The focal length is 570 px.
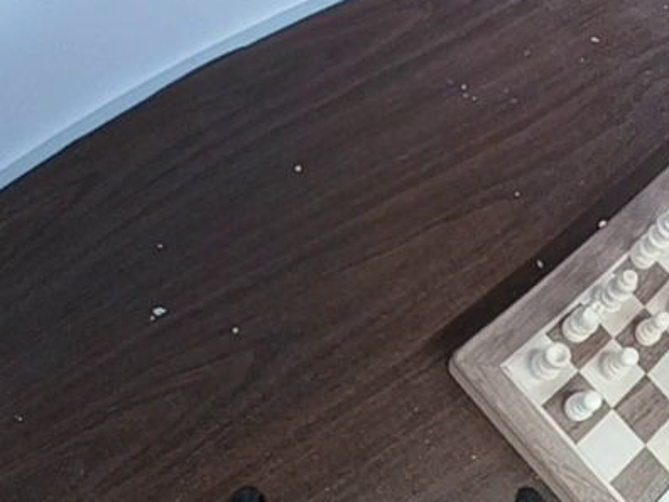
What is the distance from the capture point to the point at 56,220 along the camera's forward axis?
1.314ft

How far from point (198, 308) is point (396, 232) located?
0.14 metres

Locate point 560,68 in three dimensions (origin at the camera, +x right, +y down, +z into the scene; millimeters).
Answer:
(183, -148, 422)

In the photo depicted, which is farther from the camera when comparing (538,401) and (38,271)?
(38,271)

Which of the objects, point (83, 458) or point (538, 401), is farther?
point (83, 458)

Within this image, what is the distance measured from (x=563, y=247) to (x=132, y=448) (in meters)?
0.31

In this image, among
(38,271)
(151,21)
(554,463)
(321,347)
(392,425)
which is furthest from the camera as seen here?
(151,21)

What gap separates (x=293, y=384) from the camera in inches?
13.29

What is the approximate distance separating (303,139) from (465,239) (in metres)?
0.14

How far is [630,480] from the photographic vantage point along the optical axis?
10.60 inches

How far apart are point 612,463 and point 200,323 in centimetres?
26.2

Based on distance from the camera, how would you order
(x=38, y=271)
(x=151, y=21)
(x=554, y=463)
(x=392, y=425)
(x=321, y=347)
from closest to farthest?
(x=554, y=463) → (x=392, y=425) → (x=321, y=347) → (x=38, y=271) → (x=151, y=21)

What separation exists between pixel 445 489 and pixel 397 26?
0.36m

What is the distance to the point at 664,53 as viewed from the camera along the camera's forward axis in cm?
42.3

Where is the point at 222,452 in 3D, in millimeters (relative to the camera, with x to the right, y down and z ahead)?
(-68, 120, 324)

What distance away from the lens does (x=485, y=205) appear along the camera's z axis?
1.233ft

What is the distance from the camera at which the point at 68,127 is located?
0.45m

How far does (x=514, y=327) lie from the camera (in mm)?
315

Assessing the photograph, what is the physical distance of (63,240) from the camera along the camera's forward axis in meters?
0.39

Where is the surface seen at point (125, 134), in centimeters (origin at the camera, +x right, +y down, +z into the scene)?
(-16.7, -9.1, 42.8)

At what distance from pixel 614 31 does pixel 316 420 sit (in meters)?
0.41

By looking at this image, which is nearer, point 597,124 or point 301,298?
point 301,298

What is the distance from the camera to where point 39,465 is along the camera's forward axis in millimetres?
326
